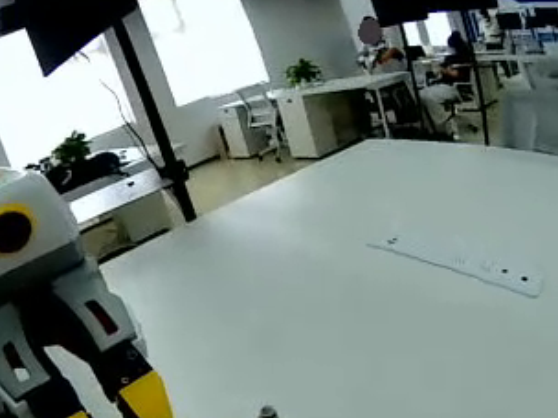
So is the point at (470,74) further from the camera than 600 cm, would you say? Answer yes or no. Answer: no
So is the point at (472,171) further from the camera than 50 cm, would you say? Answer yes or no. Answer: yes
So is the point at (234,41) further from the camera than 300 cm, would you say? Answer yes or no. Answer: yes
So is the point at (379,88) further from the camera than 900 cm, would you say? Answer yes or no. Answer: no
So is the point at (439,307) further from the camera than 20 cm, would you say? Answer yes or no. Answer: yes
So is the point at (287,44) further from the camera than 300 cm, would you say? Answer yes or no. Answer: yes
